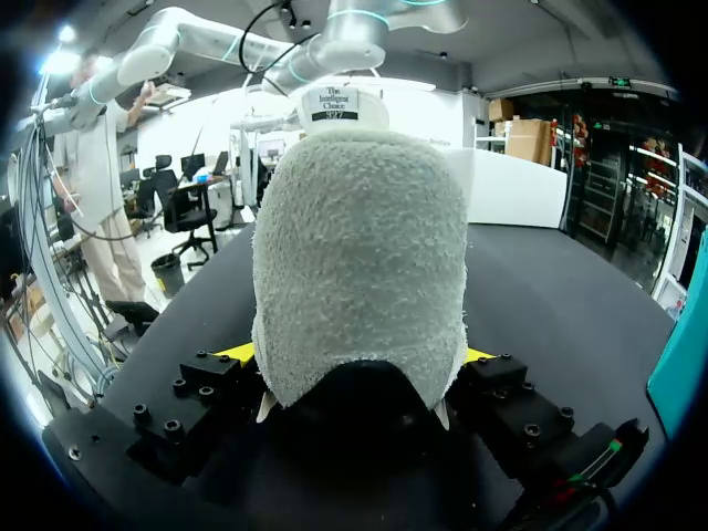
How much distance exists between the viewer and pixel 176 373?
107mm

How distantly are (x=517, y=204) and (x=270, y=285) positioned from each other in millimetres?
501

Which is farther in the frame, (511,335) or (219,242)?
(219,242)

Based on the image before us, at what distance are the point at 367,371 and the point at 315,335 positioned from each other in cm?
1.7

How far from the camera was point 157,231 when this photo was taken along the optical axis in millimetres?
2906

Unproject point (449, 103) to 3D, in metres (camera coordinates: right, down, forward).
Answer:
(2.066, -3.474, 4.007)

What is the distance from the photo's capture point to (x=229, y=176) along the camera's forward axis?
194.6 centimetres

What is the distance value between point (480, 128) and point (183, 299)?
18.772 feet

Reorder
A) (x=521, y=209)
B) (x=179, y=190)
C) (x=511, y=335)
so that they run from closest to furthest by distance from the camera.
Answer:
1. (x=511, y=335)
2. (x=521, y=209)
3. (x=179, y=190)

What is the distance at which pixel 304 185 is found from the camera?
0.057 m

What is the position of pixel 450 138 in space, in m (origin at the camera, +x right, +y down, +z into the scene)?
(2.077, -2.677, 4.332)

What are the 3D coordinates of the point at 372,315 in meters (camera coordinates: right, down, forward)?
(0.004, 0.014, 0.060)

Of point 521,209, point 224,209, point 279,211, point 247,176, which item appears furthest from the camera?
point 224,209

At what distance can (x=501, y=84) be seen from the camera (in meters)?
2.939

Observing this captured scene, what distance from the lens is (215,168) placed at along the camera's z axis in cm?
186.7

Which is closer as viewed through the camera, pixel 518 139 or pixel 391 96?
pixel 518 139

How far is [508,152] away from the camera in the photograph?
278.5 cm

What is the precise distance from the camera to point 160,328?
0.465 feet

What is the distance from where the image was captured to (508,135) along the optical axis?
2.815m

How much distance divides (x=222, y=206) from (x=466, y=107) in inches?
200.17

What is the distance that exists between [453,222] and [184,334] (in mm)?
193

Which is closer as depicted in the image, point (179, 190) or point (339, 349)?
point (339, 349)

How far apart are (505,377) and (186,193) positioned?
2653mm
